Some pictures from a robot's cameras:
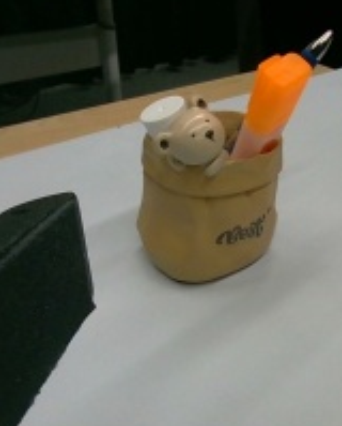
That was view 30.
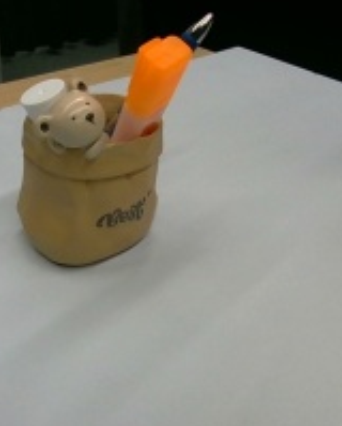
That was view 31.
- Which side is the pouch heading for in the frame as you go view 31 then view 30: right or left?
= right
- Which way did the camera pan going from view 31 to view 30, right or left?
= left
